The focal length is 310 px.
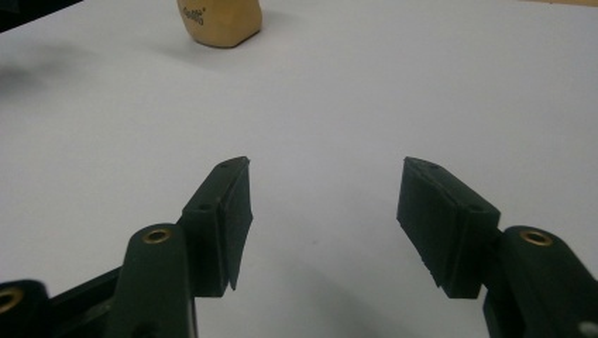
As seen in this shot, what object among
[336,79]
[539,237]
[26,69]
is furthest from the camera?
[26,69]

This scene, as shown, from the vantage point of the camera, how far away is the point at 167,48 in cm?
32.4

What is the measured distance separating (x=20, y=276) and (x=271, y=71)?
0.710 feet

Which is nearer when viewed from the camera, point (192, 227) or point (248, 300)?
point (192, 227)

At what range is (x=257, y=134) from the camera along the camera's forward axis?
0.694 ft

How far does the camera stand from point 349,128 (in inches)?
8.01

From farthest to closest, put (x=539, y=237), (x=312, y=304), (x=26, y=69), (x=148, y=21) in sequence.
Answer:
(x=148, y=21)
(x=26, y=69)
(x=312, y=304)
(x=539, y=237)

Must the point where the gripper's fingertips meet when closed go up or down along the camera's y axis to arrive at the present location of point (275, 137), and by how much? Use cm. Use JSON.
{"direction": "up", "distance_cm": 3.0}

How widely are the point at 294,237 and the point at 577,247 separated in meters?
0.125

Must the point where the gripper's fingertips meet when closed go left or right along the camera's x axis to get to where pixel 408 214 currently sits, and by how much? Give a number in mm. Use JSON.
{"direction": "right", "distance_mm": 27}

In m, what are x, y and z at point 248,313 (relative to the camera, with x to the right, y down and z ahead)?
(-0.021, 0.062, 0.132)

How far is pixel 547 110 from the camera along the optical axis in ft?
0.620

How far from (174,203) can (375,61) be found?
193 millimetres

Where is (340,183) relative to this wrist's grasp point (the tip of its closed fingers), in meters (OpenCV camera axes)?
(0.015, 0.000, 0.061)

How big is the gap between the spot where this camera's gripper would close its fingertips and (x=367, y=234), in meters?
0.050

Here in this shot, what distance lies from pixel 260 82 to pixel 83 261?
0.175m

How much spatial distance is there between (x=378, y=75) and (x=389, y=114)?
0.050 m

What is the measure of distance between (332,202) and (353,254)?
3.2cm

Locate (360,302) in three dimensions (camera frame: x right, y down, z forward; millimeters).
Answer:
(26, 56, 129)

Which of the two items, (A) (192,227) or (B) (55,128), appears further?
(B) (55,128)

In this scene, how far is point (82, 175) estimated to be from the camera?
20.6 cm

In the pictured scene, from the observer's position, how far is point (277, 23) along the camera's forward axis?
0.333 m

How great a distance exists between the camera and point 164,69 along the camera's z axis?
0.293 m

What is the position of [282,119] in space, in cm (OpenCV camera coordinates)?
(-1.1, -3.7, 22.0)

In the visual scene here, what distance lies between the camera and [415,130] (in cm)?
19.3

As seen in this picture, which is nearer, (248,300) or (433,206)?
(433,206)

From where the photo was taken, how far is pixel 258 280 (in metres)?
0.142
